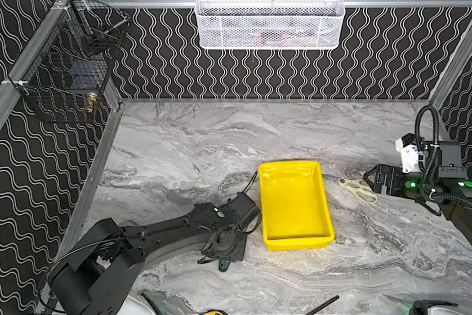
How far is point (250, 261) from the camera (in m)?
0.87
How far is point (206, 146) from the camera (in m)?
1.11
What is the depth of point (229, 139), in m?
1.12
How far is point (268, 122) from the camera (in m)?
1.17
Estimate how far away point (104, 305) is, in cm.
43.2
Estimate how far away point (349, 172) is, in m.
1.04
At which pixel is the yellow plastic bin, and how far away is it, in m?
(296, 210), 0.940 m
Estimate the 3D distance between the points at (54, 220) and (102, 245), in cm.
53.4
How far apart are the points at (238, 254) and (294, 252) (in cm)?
17.3
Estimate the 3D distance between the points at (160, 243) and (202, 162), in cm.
56.7
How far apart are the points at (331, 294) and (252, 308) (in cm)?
19.6
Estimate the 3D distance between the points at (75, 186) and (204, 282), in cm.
50.4
